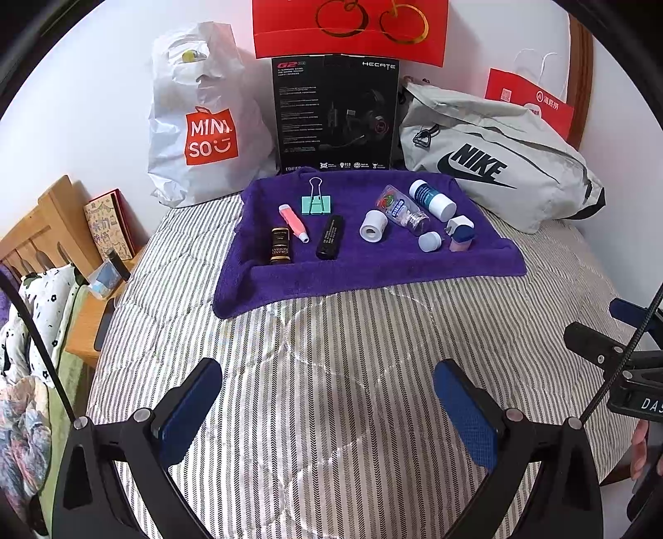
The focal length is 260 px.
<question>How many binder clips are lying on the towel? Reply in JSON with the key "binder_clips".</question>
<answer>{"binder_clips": 1}</answer>
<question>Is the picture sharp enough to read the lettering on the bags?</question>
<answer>Yes, the larger lettering is sharp enough to read.</answer>
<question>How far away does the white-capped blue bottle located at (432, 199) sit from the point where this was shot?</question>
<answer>About 0.337 m.</answer>
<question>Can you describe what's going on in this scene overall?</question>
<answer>A purple towel is spread on a striped bed cover, with small items such as tubes, bottles, a roll of white tape and a clip laid out on it. Behind it are shopping bags, a black headset box and a pale Nike bag, while a wooden headboard and patterned bedding show at the left. Black gripper jaws with blue pads reach in from the bottom.</answer>
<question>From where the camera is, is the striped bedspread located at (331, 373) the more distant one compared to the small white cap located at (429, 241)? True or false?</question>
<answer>False.</answer>
